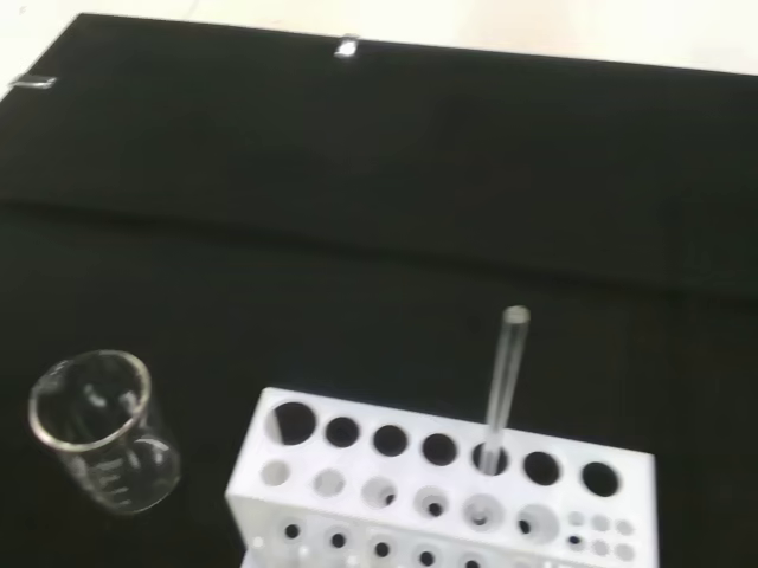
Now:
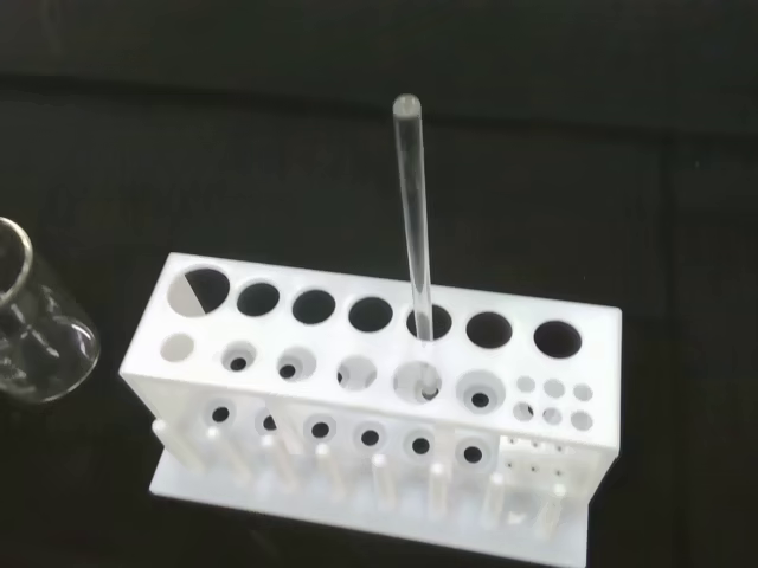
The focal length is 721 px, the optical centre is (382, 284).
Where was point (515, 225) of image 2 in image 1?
[548, 365]
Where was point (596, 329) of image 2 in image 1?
[634, 472]
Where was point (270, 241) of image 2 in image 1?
[332, 372]
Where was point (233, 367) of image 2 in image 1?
[323, 493]
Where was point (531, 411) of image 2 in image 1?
[581, 542]
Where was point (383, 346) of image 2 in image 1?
[452, 478]
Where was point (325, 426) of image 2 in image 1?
[385, 546]
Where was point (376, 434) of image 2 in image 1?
[432, 556]
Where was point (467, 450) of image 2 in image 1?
out of view
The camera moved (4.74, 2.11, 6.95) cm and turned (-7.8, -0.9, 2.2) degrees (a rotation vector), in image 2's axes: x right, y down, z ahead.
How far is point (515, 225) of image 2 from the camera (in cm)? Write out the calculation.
In image 1: (548, 365)
Lens distortion: small
Corrected for the turn = (548, 365) rotated by (7.8, 0.9, -2.2) degrees = (560, 260)
Shift in x = 560 - 515 = 45 px
Pixels from centre = 560 - 382 = 178 px
Depth = (focal length * move right - pixels from centre * move ahead) / shift = (721 * 4.74 - 178 * 6.95) / 45 = (3417.54 - 1237.1) / 45 = 2180.44 / 45 = 48.5 cm
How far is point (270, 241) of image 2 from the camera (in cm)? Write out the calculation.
In image 1: (332, 372)
Lens distortion: small
Corrected for the turn = (332, 372) rotated by (7.8, 0.9, -2.2) degrees = (345, 275)
Shift in x = 345 - 270 = 75 px
Pixels from centre = 345 - 382 = -37 px
Depth = (focal length * move right - pixels from centre * move ahead) / shift = (721 * 4.74 - (-37) * 6.95) / 75 = (3417.54 - (-257.15)) / 75 = 3674.69 / 75 = 49.0 cm
